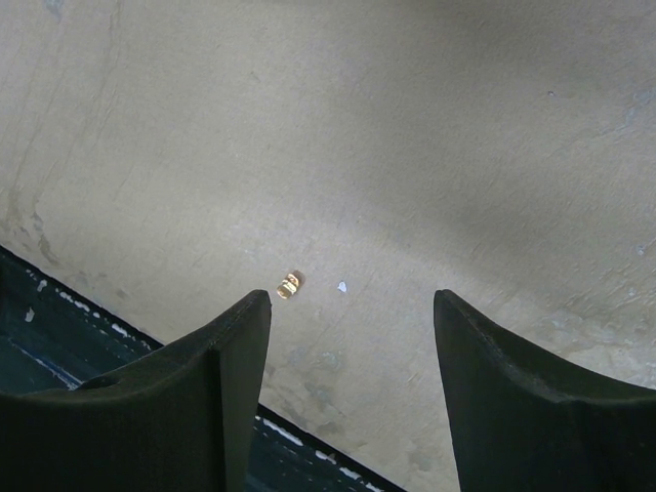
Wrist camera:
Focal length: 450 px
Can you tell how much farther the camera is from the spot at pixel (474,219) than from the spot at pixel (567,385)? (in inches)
5.7 in.
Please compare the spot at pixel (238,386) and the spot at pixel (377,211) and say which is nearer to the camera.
The spot at pixel (238,386).
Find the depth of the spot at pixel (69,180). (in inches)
12.3 in.
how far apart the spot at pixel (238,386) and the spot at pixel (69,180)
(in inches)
10.5 in.
